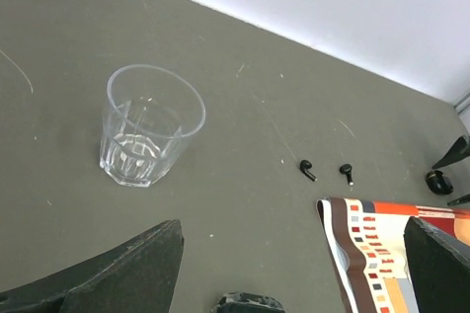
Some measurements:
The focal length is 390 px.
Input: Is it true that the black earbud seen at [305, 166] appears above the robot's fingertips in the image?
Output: yes
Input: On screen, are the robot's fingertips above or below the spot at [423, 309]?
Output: above
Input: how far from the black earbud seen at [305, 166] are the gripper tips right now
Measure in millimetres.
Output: 367
